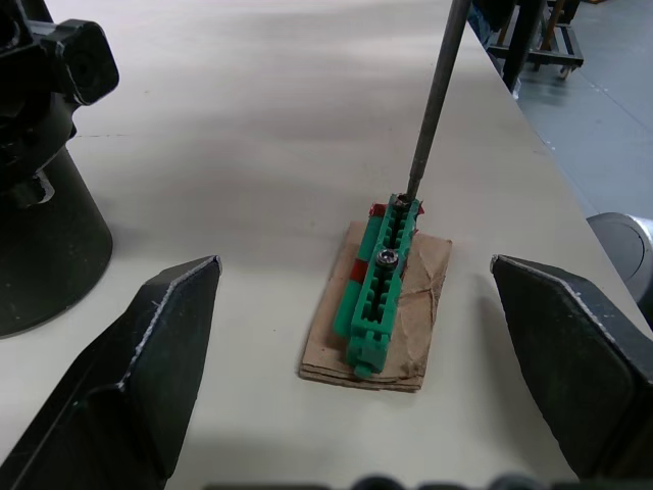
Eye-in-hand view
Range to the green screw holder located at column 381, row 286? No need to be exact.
The depth of the green screw holder located at column 381, row 286 is 10 cm.

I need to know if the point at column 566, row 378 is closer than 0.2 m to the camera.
Yes

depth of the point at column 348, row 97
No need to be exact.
Relative to the camera, the point at column 348, row 97 sits at a depth of 18 cm.

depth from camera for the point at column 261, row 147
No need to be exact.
Measured from the camera, the point at column 261, row 147 is 15 cm away.

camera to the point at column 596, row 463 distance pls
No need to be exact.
The camera is separated from the point at column 596, row 463 by 6 cm.

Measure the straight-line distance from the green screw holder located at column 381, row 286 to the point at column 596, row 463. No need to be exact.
Going straight from the green screw holder located at column 381, row 286 to the point at column 596, row 463 covers 5 cm.

